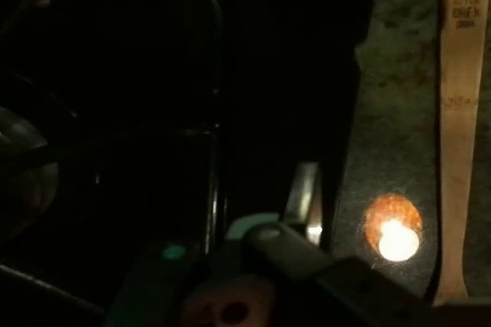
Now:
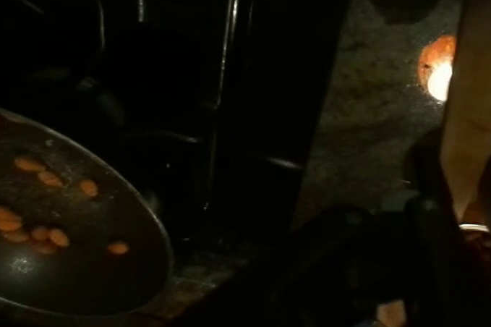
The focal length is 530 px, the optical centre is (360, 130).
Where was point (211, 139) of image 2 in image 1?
out of view
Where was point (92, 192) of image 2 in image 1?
out of view
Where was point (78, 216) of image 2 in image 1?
out of view
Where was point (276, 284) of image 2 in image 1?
on the gripper
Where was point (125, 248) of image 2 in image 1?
out of view
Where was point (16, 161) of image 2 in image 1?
out of view
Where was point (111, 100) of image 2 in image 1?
out of view
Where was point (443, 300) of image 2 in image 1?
on the gripper
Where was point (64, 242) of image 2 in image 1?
out of view
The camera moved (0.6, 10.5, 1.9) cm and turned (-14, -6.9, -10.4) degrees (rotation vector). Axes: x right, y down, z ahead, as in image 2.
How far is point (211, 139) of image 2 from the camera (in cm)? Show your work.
Same point in image 1: out of view, so can't triangulate
Estimated depth: about 37.2 cm
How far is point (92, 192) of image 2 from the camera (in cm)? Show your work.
Same point in image 1: out of view, so can't triangulate
Estimated depth: about 38.6 cm
